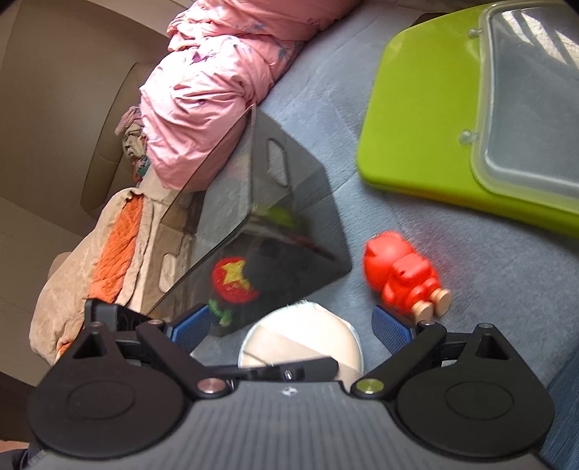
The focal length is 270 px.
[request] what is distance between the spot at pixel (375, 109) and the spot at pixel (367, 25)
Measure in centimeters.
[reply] ~36.7 centimeters
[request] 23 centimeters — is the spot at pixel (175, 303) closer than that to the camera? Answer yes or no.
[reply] no
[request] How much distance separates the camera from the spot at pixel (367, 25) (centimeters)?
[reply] ~43.0 centimeters
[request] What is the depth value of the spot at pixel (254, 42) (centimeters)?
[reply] ~59.3 centimeters
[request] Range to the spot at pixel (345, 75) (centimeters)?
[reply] ~42.0 centimeters
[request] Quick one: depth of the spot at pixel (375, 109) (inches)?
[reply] ~11.1 inches
